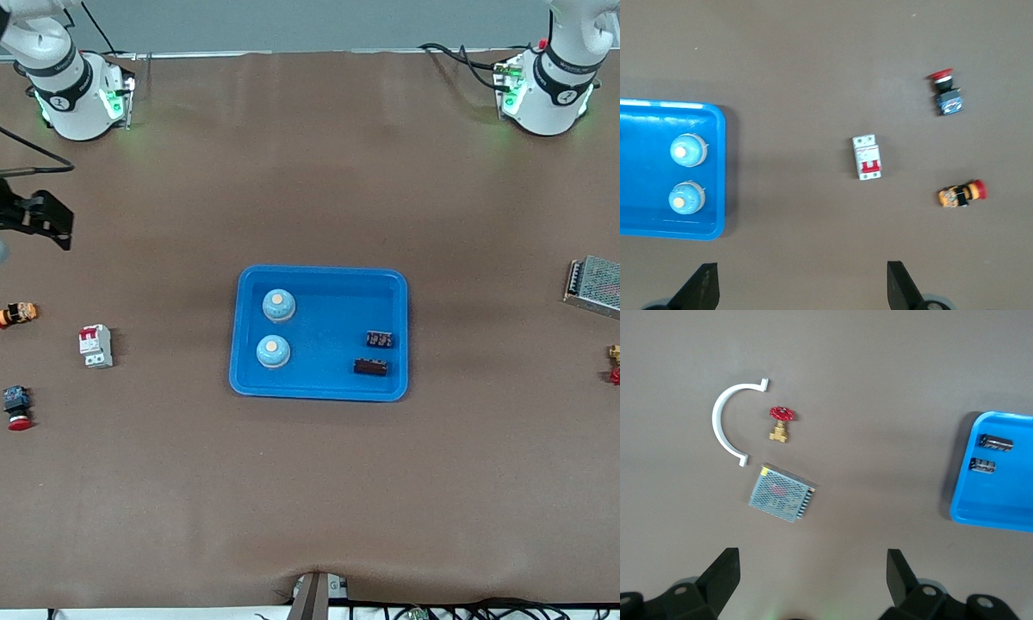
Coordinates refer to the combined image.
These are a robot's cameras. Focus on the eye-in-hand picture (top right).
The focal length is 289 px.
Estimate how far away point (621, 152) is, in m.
0.57
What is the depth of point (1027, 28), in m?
0.51
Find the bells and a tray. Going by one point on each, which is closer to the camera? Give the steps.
Bells: at (687, 150), depth: about 52.4 cm
Tray: at (655, 212), depth: about 58.5 cm
Compare the depths: 52.4 < 58.5
Answer: bells
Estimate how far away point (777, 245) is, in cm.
58.5
